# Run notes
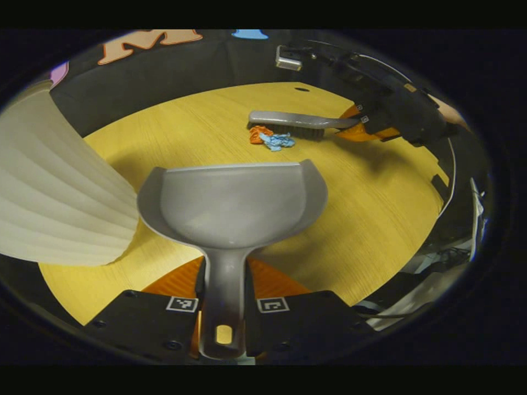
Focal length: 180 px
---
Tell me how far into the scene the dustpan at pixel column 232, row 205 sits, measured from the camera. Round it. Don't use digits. Eighteen centimetres
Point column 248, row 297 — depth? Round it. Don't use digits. Eight centimetres
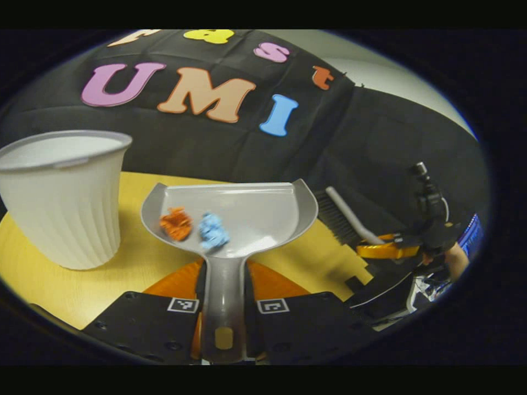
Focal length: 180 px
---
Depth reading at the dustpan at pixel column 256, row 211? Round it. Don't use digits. Nineteen centimetres
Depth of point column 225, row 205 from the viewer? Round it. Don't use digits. Nineteen centimetres
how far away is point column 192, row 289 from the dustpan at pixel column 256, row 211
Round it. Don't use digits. Twelve centimetres
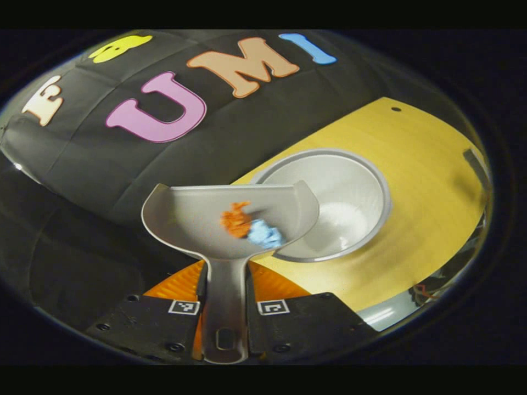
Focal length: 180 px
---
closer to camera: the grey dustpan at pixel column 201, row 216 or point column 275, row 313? Point column 275, row 313
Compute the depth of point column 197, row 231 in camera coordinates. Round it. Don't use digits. Sixteen centimetres
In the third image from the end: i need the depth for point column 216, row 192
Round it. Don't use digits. Nineteen centimetres
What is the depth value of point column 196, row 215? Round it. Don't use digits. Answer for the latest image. Seventeen centimetres
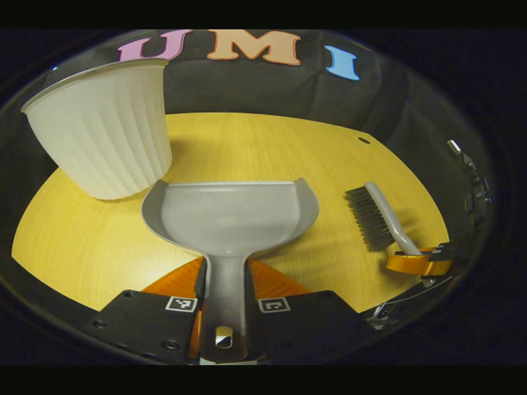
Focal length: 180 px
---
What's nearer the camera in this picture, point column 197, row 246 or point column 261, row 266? Point column 261, row 266
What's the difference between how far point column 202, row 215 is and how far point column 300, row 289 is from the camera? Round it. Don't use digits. Nine centimetres
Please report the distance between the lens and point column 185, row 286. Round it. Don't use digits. Eight centimetres
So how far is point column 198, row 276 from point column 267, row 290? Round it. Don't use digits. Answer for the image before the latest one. Five centimetres
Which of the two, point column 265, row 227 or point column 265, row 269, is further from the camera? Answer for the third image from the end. Point column 265, row 227
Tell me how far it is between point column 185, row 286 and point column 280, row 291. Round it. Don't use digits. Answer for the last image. Six centimetres
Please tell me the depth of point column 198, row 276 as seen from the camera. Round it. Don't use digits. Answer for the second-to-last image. Ten centimetres
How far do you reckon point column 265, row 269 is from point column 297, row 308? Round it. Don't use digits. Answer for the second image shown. Five centimetres
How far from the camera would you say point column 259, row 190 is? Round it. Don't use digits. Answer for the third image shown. Twenty-one centimetres
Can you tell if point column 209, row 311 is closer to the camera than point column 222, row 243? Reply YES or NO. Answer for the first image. YES
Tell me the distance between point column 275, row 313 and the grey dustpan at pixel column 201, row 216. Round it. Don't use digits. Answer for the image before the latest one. Fourteen centimetres
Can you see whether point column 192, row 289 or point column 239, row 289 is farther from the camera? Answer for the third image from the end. Point column 239, row 289
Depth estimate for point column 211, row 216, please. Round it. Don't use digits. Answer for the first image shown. Seventeen centimetres
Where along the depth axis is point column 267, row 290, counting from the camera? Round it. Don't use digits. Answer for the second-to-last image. Nine centimetres
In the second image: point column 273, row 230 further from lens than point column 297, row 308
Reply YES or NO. YES
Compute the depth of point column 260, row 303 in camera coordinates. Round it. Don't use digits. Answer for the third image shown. Seven centimetres
